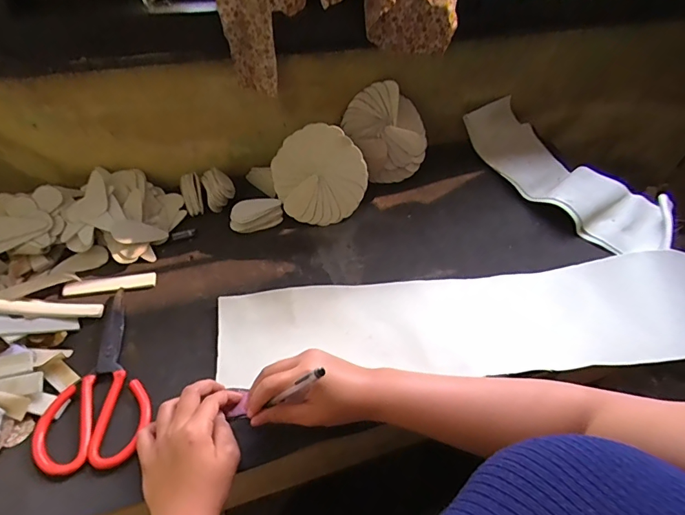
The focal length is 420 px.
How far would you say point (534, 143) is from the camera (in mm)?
761

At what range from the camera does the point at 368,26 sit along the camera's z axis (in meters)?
0.595

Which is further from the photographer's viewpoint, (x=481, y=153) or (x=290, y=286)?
(x=481, y=153)

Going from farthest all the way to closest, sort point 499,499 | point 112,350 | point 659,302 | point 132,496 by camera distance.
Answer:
point 659,302, point 112,350, point 132,496, point 499,499

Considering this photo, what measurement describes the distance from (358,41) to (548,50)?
1.155ft

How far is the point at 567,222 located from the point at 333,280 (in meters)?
0.371

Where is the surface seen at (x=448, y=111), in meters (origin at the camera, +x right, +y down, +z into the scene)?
(0.177, -0.244, 0.706)

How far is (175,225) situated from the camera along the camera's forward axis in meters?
0.615

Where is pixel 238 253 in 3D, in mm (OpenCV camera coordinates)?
(-146, -5, 593)

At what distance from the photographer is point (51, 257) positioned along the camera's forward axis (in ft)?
1.811

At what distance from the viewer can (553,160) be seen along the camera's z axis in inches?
29.14

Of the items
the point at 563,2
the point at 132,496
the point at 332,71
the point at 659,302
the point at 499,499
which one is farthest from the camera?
the point at 563,2

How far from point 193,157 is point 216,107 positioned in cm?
9.4

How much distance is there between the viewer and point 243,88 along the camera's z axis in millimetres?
587

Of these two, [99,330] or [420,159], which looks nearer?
[99,330]

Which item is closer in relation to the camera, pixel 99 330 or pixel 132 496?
pixel 132 496

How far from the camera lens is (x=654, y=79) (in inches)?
30.43

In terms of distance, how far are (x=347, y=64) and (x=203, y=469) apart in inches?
21.95

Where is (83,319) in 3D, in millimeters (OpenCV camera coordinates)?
(-304, 73, 494)

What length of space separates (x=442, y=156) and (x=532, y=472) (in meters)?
0.580

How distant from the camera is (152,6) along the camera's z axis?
20.73 inches

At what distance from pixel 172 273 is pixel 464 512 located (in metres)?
0.437

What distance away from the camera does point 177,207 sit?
2.039 ft
